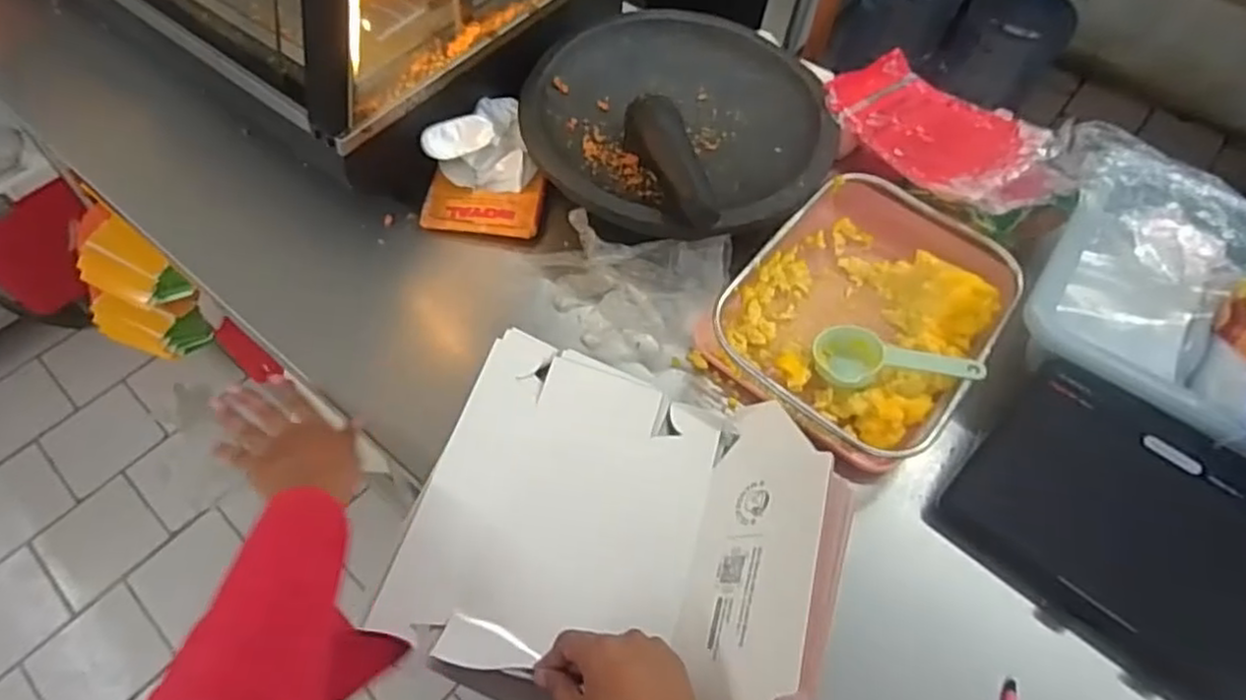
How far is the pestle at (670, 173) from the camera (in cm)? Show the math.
Edge pixels: (642, 95), (700, 235)
Real size ≈ 15.9 cm
Size in pixels = √((700 − 642)² + (235 − 95)²) = 152 px
Focal length ≈ 710 px
Distance = focal length × real size ÷ size in pixels = 710 × 15.9 ÷ 152 = 74.3 cm
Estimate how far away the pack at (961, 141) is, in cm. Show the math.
Edge pixels: (829, 79), (1051, 197)
Real size ≈ 27.7 cm
Size in pixels = √((1051 − 829)² + (197 − 79)²) = 251 px
Distance = focal length × real size ÷ size in pixels = 710 × 27.7 ÷ 251 = 78.4 cm
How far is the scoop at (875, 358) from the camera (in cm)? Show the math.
Edge pixels: (813, 364), (984, 364)
Real size ≈ 16.0 cm
Size in pixels = 984 − 813 = 171 px
Distance = focal length × real size ÷ size in pixels = 710 × 16.0 ÷ 171 = 66.4 cm
